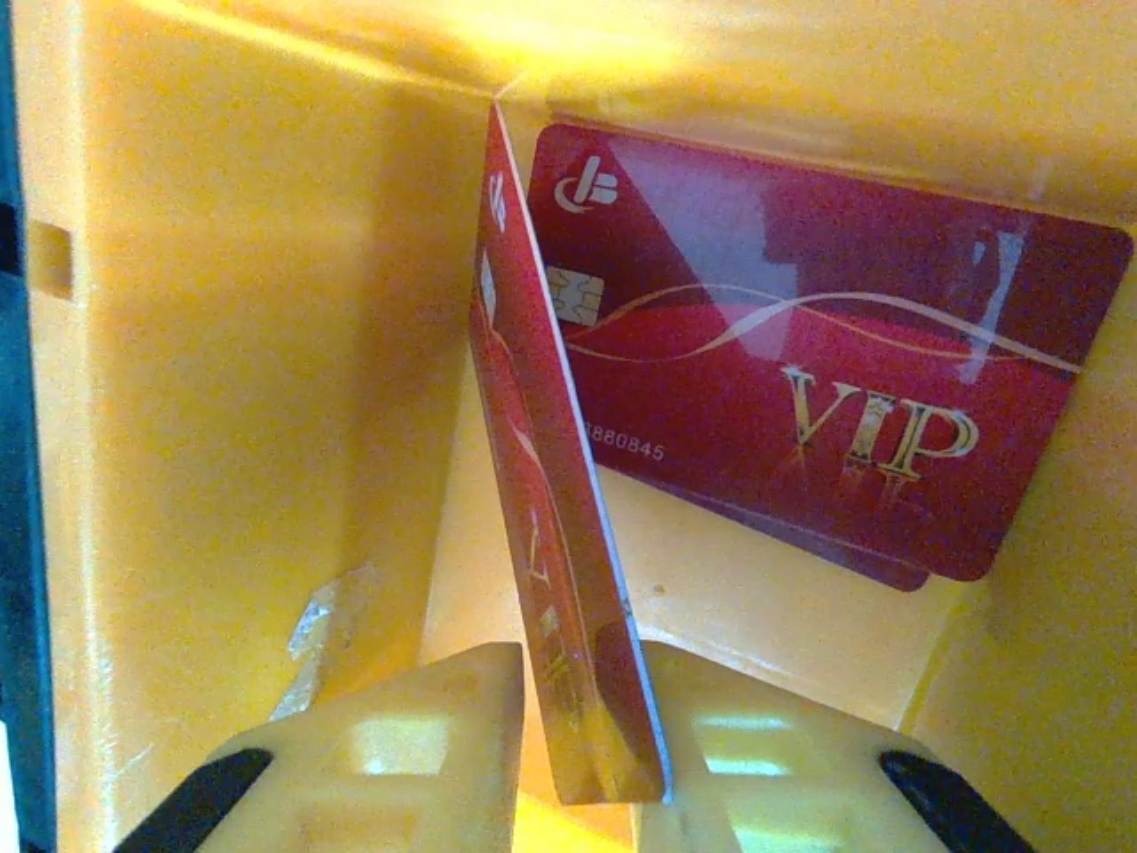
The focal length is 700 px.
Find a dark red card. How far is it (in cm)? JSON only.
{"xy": [835, 359], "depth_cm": 10.7}
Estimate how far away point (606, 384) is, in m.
0.122
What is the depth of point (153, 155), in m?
0.066
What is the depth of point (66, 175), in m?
0.062
